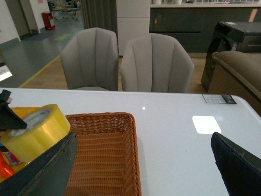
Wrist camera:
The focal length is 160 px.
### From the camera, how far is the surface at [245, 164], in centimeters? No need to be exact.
7 centimeters

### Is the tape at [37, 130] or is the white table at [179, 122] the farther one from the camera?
the white table

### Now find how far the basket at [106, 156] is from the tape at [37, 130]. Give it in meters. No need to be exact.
0.26 meters

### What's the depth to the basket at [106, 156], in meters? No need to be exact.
0.47 meters

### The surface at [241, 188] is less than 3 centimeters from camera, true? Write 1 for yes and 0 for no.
0

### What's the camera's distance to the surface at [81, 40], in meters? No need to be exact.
1.18 meters

